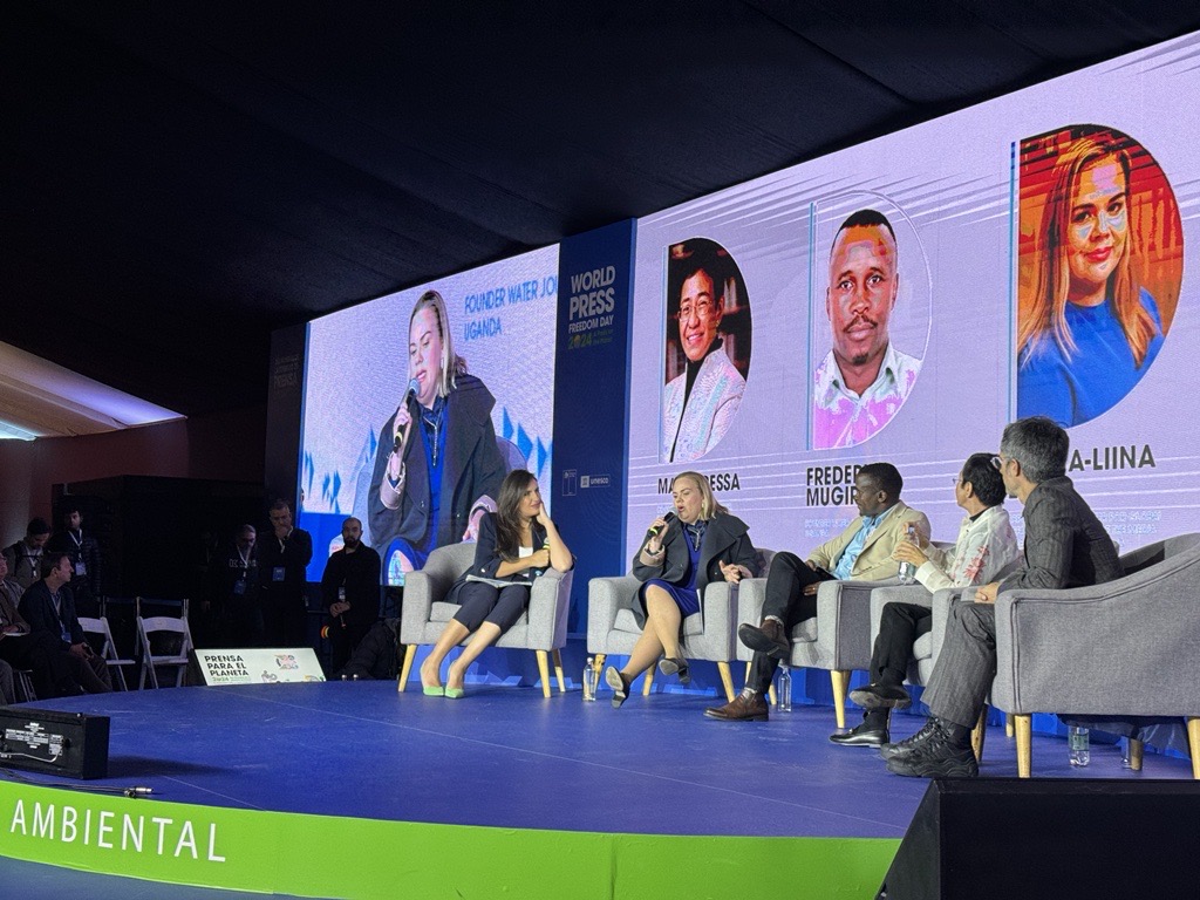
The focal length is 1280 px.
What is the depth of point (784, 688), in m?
5.869
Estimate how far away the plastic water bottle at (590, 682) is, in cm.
610.5
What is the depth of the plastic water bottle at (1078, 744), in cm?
416.8
